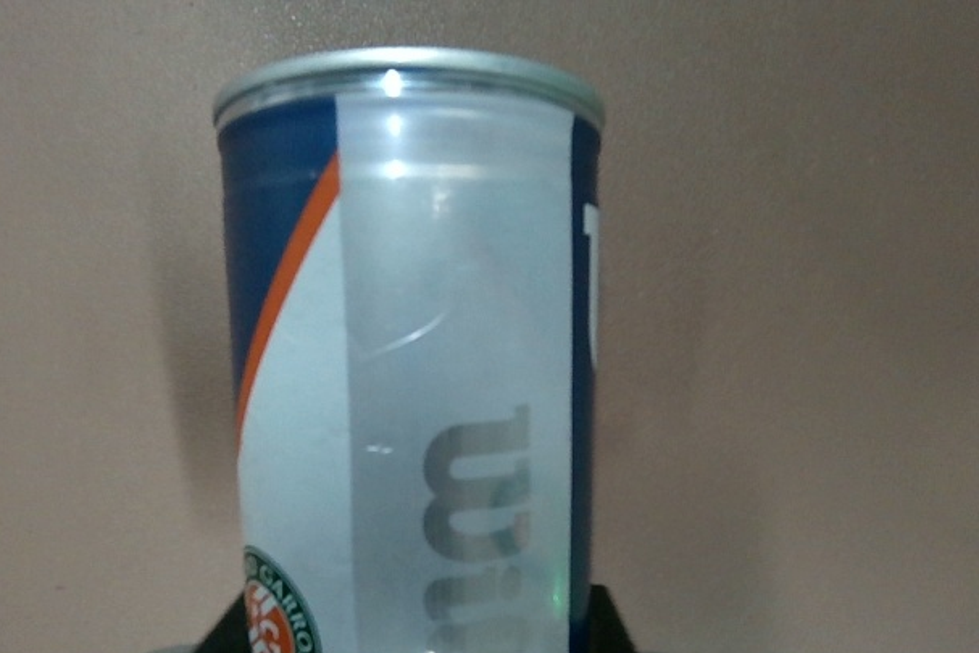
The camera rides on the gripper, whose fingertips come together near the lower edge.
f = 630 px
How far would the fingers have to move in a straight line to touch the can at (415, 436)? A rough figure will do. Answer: About 4 in straight-line.
